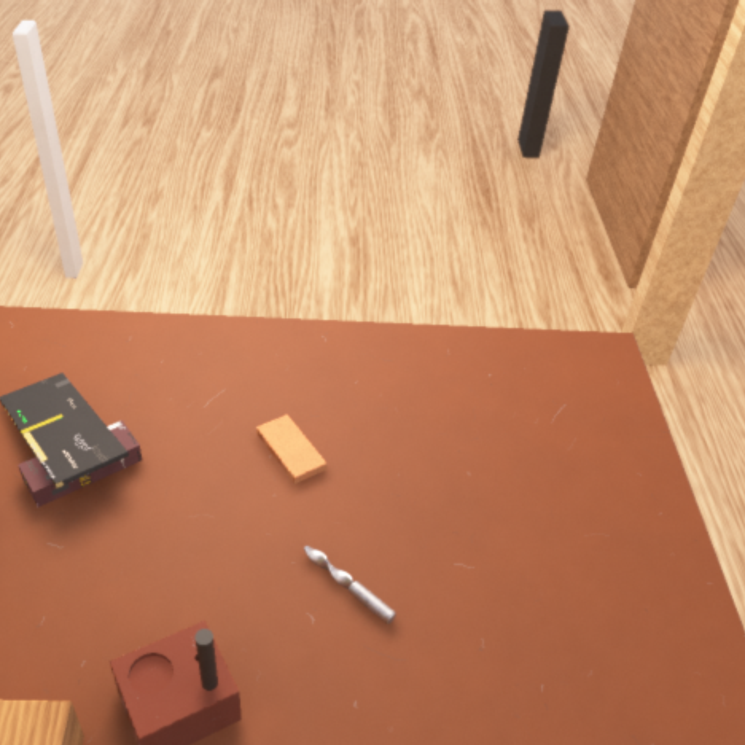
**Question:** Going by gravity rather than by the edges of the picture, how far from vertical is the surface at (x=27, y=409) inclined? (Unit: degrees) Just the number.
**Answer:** 79

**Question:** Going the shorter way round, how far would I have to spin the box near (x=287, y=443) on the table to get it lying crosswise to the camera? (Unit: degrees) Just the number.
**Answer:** 56

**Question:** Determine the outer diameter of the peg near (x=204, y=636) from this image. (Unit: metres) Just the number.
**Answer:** 0.01

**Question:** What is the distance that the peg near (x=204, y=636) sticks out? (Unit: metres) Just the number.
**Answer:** 0.06

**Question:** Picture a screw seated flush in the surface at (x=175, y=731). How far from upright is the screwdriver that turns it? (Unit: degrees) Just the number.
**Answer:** 89

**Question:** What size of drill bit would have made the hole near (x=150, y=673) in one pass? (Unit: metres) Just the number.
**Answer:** 0.03

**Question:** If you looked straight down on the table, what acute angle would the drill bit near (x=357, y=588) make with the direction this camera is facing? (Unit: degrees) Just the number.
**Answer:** 53

